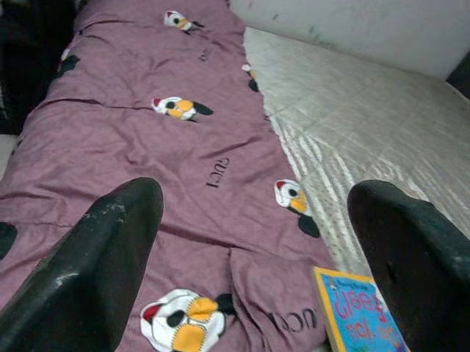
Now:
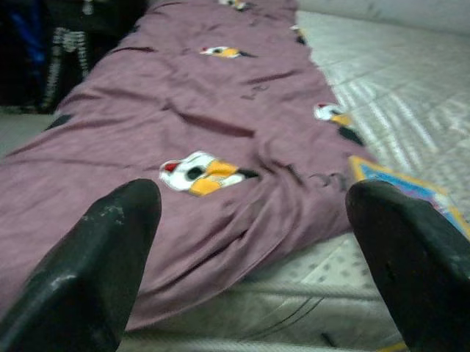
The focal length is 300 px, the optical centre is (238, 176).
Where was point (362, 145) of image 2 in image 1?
[318, 236]
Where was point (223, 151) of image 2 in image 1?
[198, 272]
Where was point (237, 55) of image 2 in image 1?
[192, 111]
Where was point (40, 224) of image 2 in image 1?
out of view
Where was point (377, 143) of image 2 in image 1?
[328, 224]
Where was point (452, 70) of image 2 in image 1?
[379, 115]
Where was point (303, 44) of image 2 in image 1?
[256, 91]
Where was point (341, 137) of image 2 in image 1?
[301, 232]
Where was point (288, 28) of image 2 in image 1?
[241, 67]
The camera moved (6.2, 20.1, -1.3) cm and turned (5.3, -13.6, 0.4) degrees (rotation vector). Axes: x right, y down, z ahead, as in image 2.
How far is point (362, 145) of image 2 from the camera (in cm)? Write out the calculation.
In image 1: (318, 236)
Lens distortion: small
Without the rotation = (318, 236) rotated by (-5.3, 13.6, -0.4) degrees = (405, 272)
Disparity in y = 272 − 145 = 127 px
Pixels from centre = 272 − 176 = 96 px
Depth = (focal length × move down − pixels from centre × move ahead) / disparity = (300 × 20.1 − 96 × (-1.3)) / 127 = (6030 − (-124.8)) / 127 = 6154.8 / 127 = 48.5 cm
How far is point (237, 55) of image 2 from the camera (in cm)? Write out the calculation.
In image 1: (192, 111)
Lens distortion: small
Without the rotation = (192, 111) rotated by (-5.3, 13.6, -0.4) degrees = (263, 140)
Disparity in y = 140 − 55 = 85 px
Pixels from centre = 140 − 176 = -36 px
Depth = (focal length × move down − pixels from centre × move ahead) / disparity = (300 × 20.1 − (-36) × (-1.3)) / 85 = (6030 − 46.8) / 85 = 5983.2 / 85 = 70.4 cm
